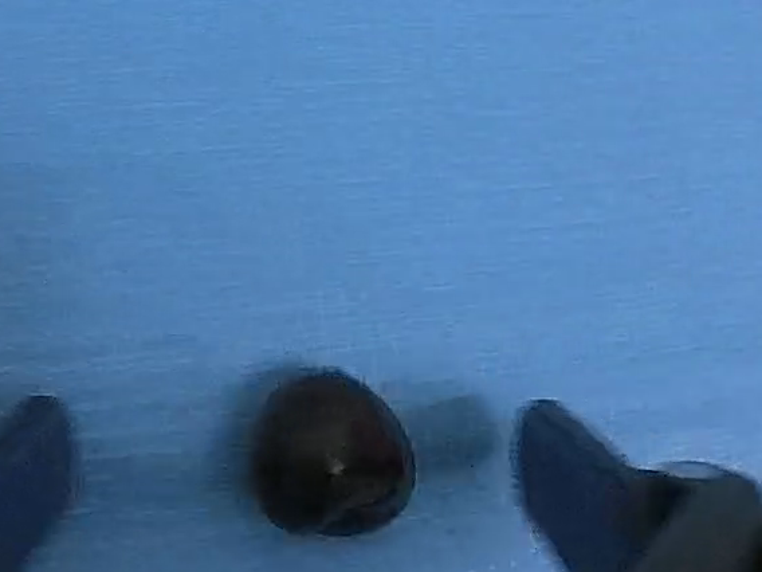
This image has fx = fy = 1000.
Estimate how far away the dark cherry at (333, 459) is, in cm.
15.9
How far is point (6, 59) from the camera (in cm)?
18.4
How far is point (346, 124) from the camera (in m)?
0.191
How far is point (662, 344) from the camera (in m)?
0.182
